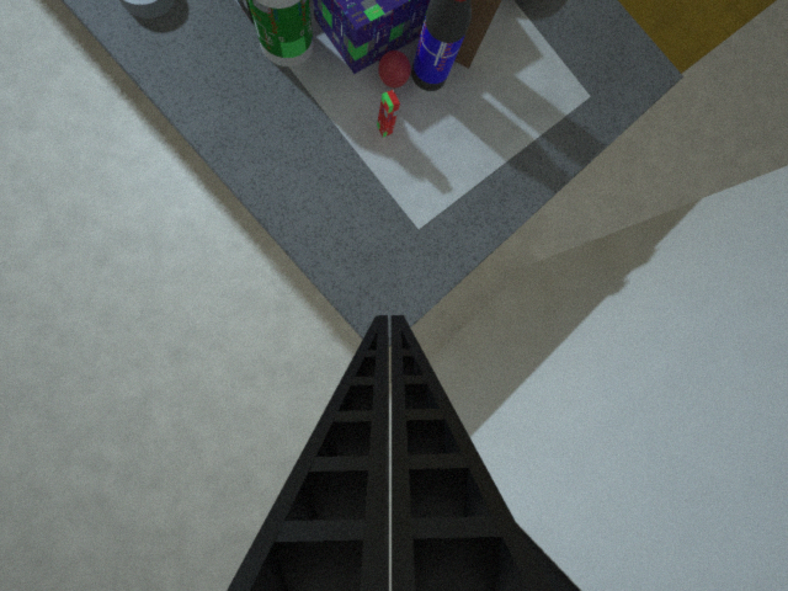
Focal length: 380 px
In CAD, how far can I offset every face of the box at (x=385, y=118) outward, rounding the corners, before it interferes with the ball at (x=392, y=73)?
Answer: 38 millimeters
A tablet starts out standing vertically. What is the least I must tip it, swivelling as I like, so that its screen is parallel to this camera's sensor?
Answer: 80°
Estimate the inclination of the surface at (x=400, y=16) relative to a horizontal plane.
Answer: 90°
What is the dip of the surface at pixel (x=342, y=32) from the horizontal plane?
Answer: 90°
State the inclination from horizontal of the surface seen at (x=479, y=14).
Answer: 90°
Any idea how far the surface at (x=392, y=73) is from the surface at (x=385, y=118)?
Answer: 64 millimeters
